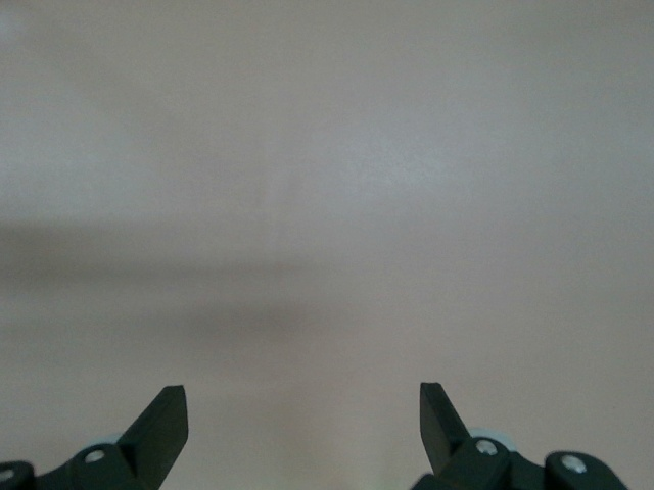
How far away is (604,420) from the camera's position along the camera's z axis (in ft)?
2.221

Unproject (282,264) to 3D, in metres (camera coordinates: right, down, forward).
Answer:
(-0.078, 0.030, 0.658)

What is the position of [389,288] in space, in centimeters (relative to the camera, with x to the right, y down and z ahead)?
(10.0, 7.0, 66.0)

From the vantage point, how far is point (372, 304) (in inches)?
26.09

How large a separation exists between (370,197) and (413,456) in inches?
18.08

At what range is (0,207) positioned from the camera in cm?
65.4

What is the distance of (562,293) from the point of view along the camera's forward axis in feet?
2.149

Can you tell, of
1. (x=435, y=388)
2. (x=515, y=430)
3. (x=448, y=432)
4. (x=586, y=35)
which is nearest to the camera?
(x=448, y=432)

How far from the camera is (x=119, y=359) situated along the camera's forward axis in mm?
678

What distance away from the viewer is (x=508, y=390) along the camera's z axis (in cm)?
67.4

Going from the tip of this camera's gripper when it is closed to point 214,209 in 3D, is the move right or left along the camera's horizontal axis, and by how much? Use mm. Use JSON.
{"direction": "left", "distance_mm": 179}

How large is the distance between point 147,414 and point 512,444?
727 millimetres

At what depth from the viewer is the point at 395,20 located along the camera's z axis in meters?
0.614

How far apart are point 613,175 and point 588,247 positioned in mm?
123

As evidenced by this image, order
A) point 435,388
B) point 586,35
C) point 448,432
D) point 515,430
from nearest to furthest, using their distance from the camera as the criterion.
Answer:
point 448,432, point 435,388, point 586,35, point 515,430

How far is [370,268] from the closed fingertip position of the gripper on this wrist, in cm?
50.0

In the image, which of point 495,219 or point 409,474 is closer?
point 495,219

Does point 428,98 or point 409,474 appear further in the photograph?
point 409,474

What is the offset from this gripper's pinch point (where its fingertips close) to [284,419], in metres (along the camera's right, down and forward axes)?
(-0.067, 0.241, 0.521)

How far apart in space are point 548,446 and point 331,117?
2.212 feet

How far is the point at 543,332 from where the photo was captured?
663 millimetres

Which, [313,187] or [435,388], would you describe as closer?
[435,388]

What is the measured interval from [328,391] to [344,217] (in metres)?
0.299

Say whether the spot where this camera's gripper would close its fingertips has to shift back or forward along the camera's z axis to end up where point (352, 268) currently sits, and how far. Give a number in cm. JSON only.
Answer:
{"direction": "forward", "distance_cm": 49.3}

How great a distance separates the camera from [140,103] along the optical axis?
0.633 m

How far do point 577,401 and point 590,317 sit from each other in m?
0.149

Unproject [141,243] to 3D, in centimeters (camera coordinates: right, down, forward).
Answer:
(-31.4, -0.5, 65.7)
